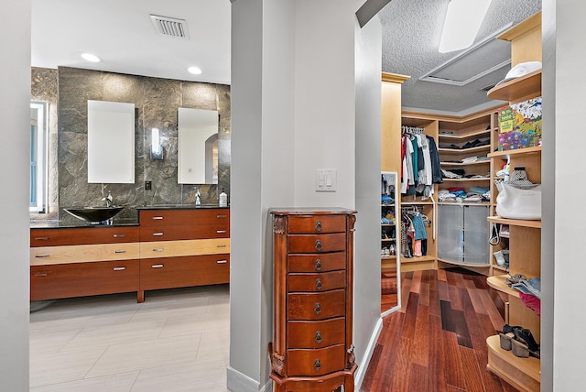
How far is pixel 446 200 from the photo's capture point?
4422mm

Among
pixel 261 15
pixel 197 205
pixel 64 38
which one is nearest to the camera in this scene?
pixel 261 15

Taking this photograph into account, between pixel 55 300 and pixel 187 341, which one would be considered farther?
pixel 55 300

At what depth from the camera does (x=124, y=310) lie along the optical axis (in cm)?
279

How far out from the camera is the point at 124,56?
300cm

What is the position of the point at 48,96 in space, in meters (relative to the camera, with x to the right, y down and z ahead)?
(-2.87, -1.16, 3.29)

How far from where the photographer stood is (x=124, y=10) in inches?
89.4

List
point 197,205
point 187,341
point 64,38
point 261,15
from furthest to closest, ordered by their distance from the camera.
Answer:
point 197,205 > point 64,38 > point 187,341 > point 261,15

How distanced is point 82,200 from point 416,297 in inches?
157

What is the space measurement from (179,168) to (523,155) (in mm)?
3461

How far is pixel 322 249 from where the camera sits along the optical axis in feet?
4.30

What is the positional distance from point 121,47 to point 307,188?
255 centimetres

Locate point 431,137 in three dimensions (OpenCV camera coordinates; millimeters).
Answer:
(2092, -877, 4242)

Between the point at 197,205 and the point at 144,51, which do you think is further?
the point at 197,205

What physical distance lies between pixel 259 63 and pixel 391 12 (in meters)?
1.34

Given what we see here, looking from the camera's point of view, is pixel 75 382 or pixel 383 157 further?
pixel 383 157

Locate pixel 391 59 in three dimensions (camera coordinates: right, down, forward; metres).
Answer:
(1.05, -1.44, 2.99)

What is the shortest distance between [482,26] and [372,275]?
2.22 meters

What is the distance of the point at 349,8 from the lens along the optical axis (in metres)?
1.60

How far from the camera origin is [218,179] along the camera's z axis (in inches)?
148

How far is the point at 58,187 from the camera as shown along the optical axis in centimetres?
324

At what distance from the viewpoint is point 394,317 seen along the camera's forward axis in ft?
8.62

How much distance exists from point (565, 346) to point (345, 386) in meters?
0.90
